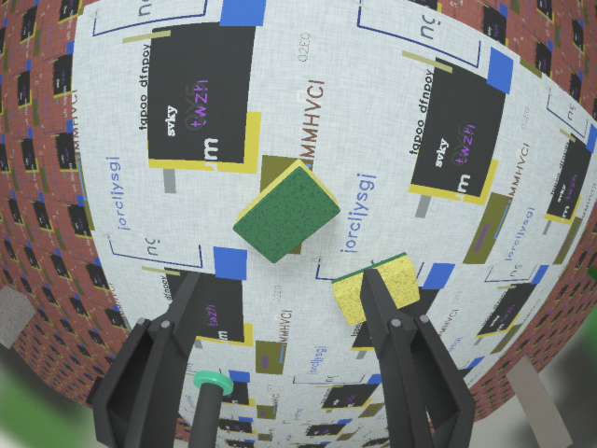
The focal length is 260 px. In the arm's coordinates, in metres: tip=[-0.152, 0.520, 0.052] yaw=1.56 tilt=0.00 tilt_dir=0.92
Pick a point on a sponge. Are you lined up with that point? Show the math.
Sponge: at (286, 213)
Going straight down, the gripper lands at: (285, 211)
Error right in the picture ~ 0.001 m
Error up in the picture ~ -0.002 m
Picture right, in the arm's axes = (cos(yaw), sin(yaw)) = (cos(1.56), sin(1.56)) = (0.011, 1.000)
Picture up, in the arm's axes = (-sin(yaw), cos(yaw)) = (-1.000, 0.011)
Move = error right * picture right + error up * picture up = 0.001 * (0.011, 1.000) + (-0.002) * (-1.000, 0.011) = (0.002, 0.001) m
New position = tip + move = (-0.152, 0.520) + (0.002, 0.001) = (-0.150, 0.521) m
Distance to move = sqrt(0.002**2 + 0.001**2) = 0.002 m
Lined up (within 0.02 m)? 0.002 < 0.02, so yes
